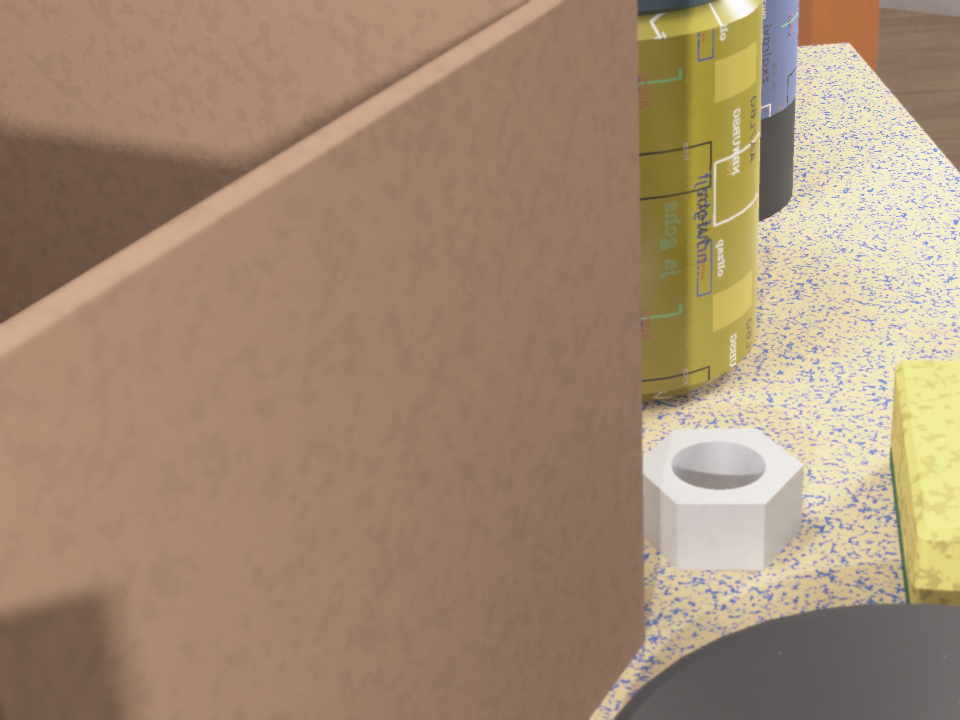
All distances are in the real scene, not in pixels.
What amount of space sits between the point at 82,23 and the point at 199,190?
0.159 feet

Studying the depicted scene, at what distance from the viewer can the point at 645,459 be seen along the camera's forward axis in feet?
1.554

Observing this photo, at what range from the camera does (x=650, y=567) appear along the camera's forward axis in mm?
465

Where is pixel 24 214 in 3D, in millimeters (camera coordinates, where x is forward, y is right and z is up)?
(466, -119, 38)

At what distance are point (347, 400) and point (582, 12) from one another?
0.099 meters

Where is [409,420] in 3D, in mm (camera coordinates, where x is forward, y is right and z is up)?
(307, -12, -10)

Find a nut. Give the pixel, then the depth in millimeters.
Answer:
(721,515), 454 millimeters

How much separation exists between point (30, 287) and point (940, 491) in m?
0.242

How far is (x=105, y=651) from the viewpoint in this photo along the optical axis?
24.1 centimetres

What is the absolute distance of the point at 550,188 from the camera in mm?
341

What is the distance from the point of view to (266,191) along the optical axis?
0.840ft

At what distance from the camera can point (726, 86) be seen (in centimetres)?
50.2

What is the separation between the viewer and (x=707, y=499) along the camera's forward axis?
45.4 centimetres

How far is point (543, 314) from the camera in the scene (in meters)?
0.349

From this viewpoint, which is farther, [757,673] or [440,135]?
[757,673]

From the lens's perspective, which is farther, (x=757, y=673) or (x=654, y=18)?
(x=654, y=18)

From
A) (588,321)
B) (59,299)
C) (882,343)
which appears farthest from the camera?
(882,343)
